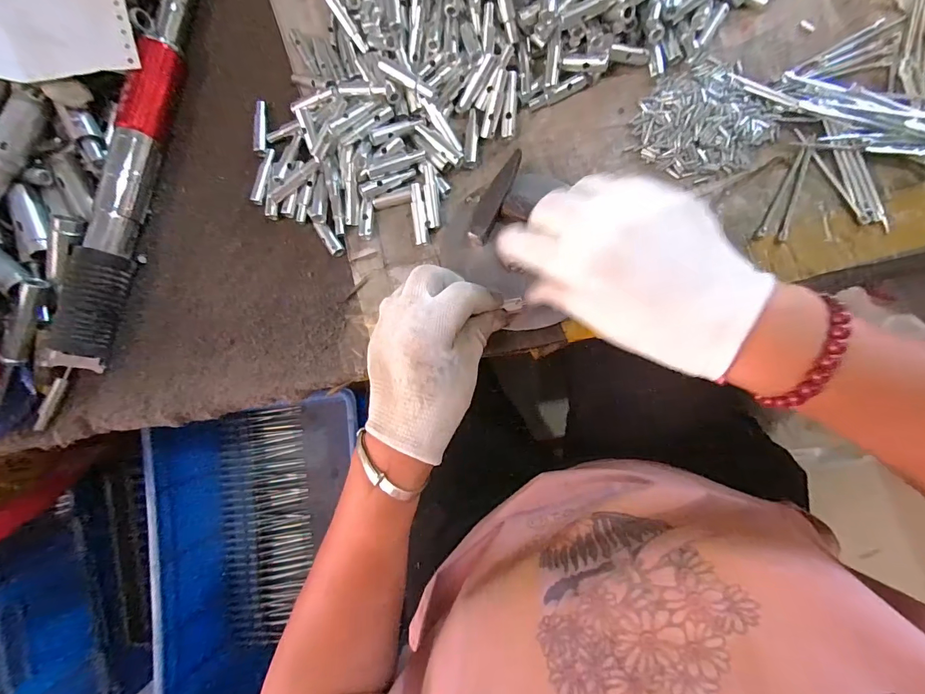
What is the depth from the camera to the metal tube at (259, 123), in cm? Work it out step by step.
Edge pixels: (259, 99), (259, 154)
True size across the line of sight ≈ 4.9 cm
Apparent size = 154 - 99 = 55 px
Focal length ≈ 410 px
Depth = focal length · true size / apparent size = 410 · 4.9 / 55 = 36.5 cm
